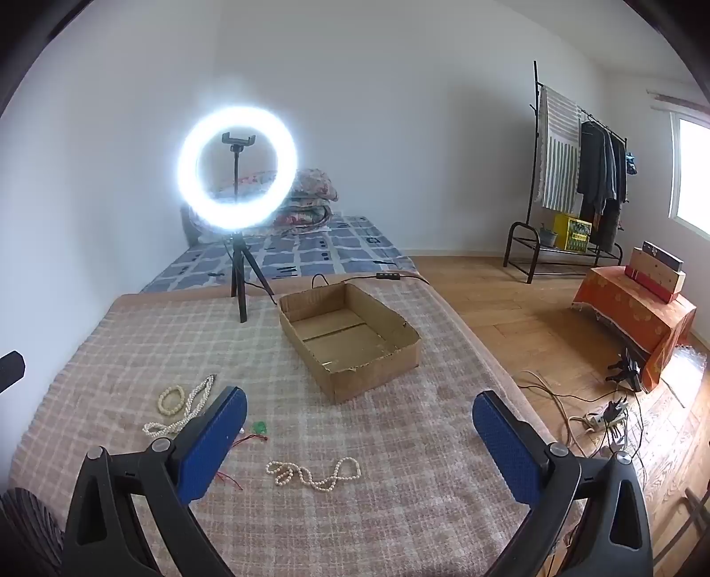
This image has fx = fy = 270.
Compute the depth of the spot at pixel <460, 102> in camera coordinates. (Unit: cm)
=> 143.4 cm
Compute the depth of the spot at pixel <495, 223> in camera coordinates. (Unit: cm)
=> 193.8 cm
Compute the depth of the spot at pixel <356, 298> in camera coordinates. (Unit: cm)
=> 57.9 cm
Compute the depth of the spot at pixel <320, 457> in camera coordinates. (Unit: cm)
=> 30.1 cm
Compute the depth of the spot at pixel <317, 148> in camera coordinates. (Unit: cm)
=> 152.8 cm
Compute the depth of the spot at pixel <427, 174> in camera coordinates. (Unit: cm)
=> 170.1 cm
